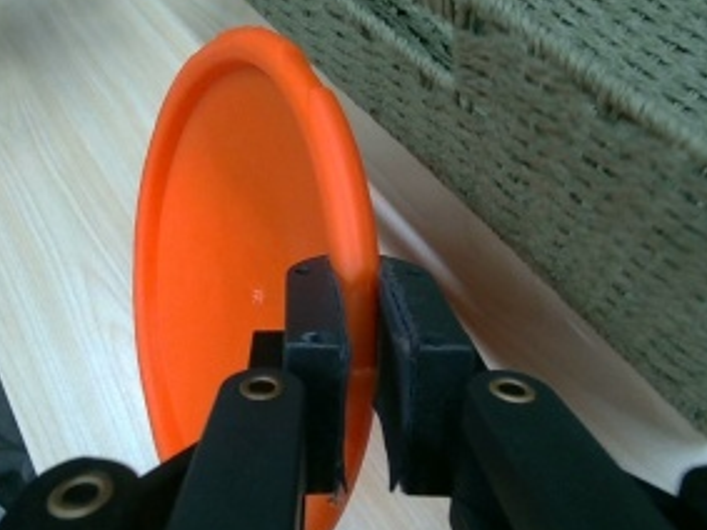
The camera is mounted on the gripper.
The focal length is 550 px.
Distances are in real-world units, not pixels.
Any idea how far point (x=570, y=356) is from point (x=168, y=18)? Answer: Somewhere around 33 cm.
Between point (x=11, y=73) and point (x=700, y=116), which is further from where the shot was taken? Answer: Point (x=11, y=73) lies farther out.
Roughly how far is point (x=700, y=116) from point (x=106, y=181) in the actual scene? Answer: I'd say 32 cm.
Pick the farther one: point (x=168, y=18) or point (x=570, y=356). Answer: Point (x=168, y=18).
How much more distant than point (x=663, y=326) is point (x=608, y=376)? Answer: About 4 cm further away.
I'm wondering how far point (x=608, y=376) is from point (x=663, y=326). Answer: About 5 cm.
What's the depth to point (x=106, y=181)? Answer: Somewhere near 32 cm.
